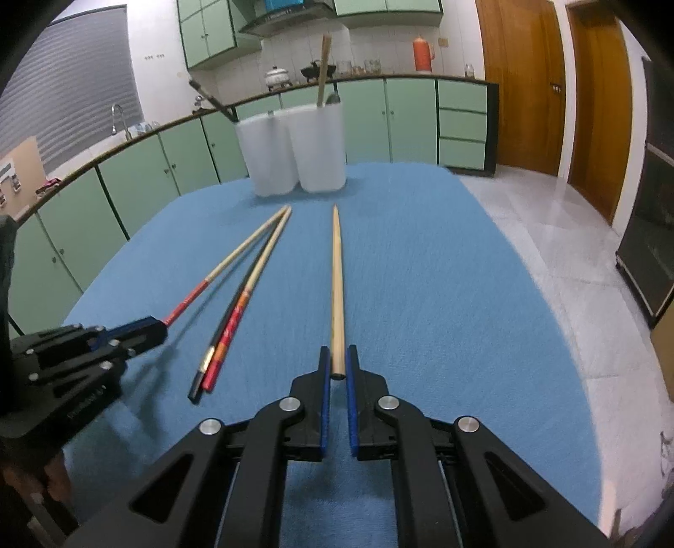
I'd like the distance from the camera to the spot at pixel (226, 173). In inches, please. Digits only.
Answer: 74.5
I'd like the distance from the camera to the spot at pixel (509, 204). In inches, please. Digits only.
Answer: 51.7
I'd like the distance from the camera to the spot at pixel (230, 336). In inches, please. Digits only.
Answer: 6.7
I'd like the distance from the camera to the spot at pixel (316, 361). In inches, please. Digits only.
Answer: 5.9
